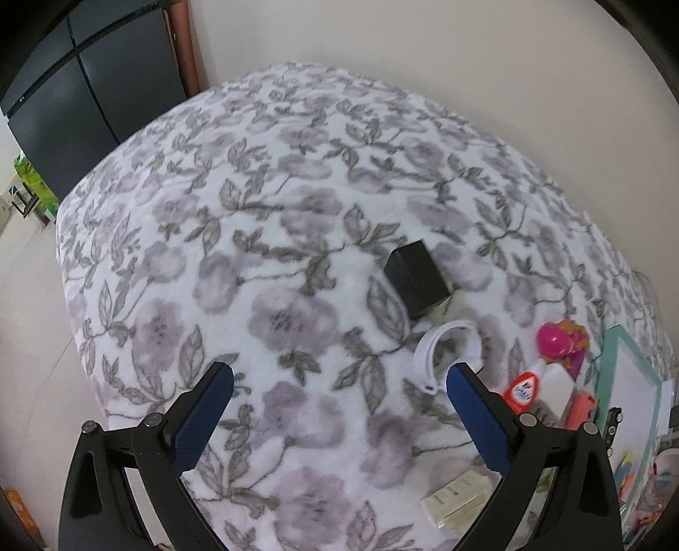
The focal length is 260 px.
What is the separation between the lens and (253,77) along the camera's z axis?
434 millimetres

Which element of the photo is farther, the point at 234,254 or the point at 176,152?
the point at 176,152

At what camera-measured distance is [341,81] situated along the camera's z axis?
41.3 cm

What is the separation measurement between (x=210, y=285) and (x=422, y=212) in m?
0.225

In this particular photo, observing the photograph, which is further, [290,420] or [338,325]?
[338,325]

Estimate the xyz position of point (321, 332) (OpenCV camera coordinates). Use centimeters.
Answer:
(-1.4, 3.3, 20.6)

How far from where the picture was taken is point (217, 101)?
14.98 inches

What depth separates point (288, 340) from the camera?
20.2 centimetres

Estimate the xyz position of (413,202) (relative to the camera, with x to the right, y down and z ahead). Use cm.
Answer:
(8.3, -9.7, 26.5)

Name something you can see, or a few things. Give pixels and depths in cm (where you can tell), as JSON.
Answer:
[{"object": "floor", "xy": [30, 339]}, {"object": "black box", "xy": [416, 279], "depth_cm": 18.7}, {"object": "dark cabinet", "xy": [85, 85]}, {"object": "white band", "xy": [449, 356]}]

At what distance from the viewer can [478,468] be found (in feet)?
0.523

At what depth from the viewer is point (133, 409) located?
166 millimetres

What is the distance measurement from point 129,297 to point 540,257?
0.469 m

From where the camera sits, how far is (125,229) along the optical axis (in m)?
0.243

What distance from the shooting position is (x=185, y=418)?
0.218 ft

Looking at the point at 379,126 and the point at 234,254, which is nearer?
the point at 234,254

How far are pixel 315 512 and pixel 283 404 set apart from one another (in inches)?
3.69

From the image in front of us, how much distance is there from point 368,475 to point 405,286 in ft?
0.494
